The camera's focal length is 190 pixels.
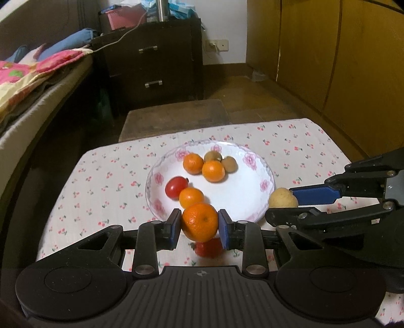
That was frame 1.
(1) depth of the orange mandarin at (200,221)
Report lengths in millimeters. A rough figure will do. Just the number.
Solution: 142
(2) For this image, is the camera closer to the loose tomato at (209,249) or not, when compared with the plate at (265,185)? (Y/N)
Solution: Y.
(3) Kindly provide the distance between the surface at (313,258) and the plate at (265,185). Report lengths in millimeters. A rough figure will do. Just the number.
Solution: 209
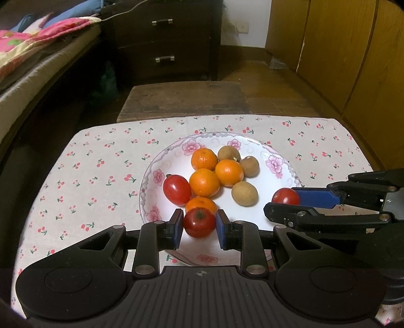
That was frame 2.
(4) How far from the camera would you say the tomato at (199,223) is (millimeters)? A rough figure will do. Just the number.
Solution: 145
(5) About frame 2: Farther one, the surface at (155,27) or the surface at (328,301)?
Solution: surface at (155,27)
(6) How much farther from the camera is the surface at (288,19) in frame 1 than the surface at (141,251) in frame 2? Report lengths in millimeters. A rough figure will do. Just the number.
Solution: 605
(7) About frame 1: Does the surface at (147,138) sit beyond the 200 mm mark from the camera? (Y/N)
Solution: Y.
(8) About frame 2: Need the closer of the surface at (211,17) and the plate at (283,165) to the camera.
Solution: plate at (283,165)
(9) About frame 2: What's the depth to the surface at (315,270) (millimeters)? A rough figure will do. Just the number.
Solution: 52
